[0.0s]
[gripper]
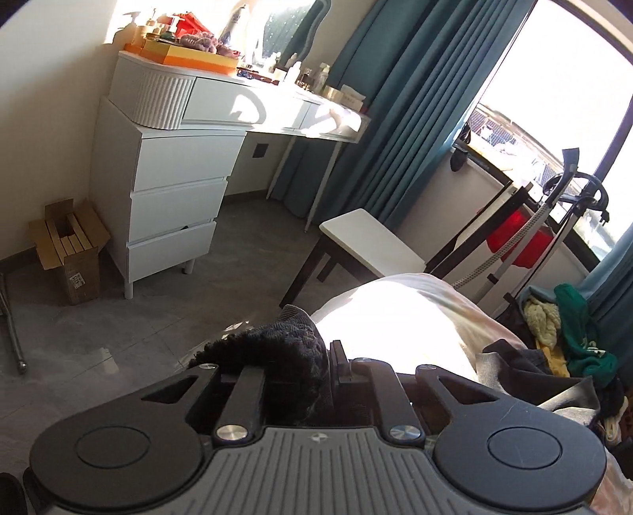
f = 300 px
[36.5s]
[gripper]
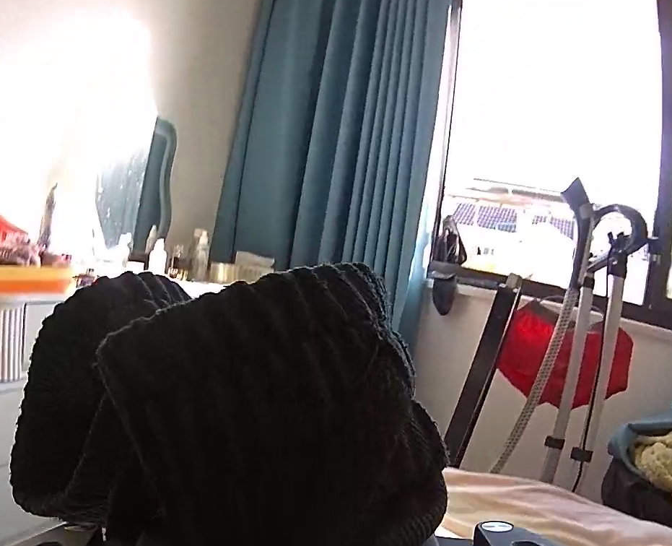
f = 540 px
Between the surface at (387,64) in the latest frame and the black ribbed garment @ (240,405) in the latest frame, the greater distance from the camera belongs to the surface at (387,64) in the latest frame.
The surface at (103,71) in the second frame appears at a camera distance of 1469 mm.
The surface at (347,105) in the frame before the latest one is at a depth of 1297 mm.
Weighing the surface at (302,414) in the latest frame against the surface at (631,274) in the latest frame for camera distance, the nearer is the surface at (302,414) in the latest frame.
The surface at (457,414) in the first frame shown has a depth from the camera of 64 mm.
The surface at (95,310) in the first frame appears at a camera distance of 824 mm.
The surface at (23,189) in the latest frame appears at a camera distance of 1260 mm.
